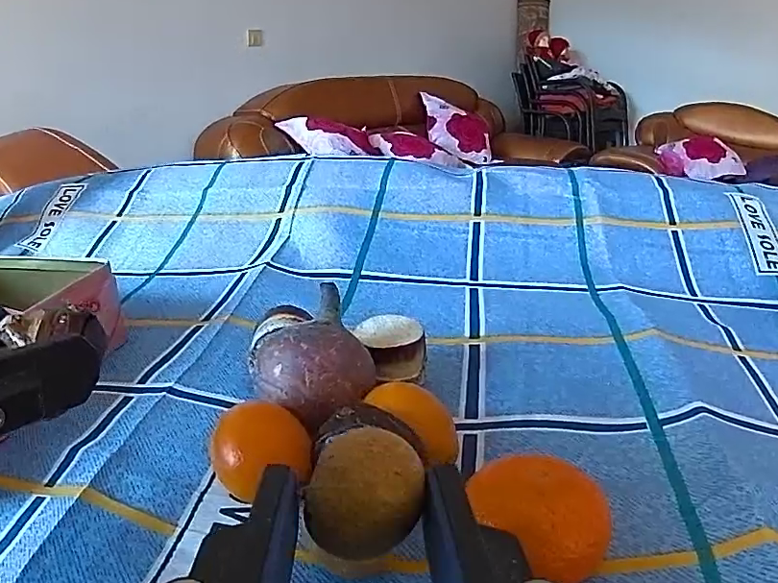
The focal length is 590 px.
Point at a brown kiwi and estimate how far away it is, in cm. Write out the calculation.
Location: (365, 503)
Endpoints: (343, 560), (386, 430)
Span in the image = √((386 − 343)² + (560 − 430)²) = 137 px
Actual span ≈ 2.7 cm
Depth = focal length × actual span ÷ span in the image = 590 × 2.7 ÷ 137 = 11.6 cm
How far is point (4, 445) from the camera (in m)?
0.230
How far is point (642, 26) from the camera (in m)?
3.434
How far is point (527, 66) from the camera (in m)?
3.689
